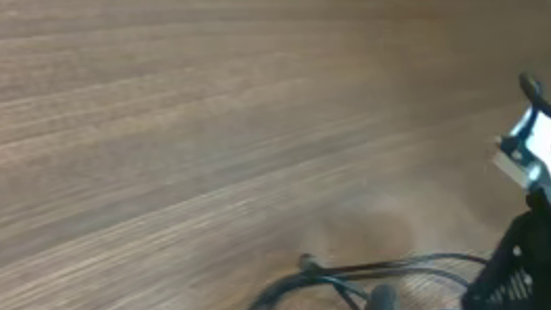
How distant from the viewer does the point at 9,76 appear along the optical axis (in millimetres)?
420

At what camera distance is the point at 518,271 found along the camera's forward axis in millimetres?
422

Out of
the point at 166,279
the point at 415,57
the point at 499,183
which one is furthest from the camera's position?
the point at 415,57

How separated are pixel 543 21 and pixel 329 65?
429mm

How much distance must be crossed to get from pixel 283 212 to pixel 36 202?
0.512 feet

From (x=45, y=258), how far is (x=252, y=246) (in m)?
0.124

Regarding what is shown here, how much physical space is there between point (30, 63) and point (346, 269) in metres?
0.238

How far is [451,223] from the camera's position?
21.37 inches

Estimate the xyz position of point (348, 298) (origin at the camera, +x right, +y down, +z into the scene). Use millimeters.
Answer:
(50, 96, 450)

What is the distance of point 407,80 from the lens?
24.56 inches

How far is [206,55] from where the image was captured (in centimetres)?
51.0

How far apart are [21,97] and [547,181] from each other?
0.324 meters

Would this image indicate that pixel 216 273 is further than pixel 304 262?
No

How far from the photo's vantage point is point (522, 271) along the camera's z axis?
1.378 feet

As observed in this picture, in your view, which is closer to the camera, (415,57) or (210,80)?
(210,80)

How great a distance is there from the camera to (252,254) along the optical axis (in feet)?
1.416

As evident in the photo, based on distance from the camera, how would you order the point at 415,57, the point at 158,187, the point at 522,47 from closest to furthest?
the point at 158,187 → the point at 415,57 → the point at 522,47

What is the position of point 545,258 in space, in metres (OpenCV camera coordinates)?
(0.165, 0.063, 0.395)

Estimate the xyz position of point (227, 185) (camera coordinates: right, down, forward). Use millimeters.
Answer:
(-30, 20, 453)

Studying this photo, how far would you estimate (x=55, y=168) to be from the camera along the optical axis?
40.0 cm

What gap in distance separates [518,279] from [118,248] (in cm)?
24.6

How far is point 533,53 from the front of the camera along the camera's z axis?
31.21 inches

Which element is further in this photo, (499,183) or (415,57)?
(415,57)
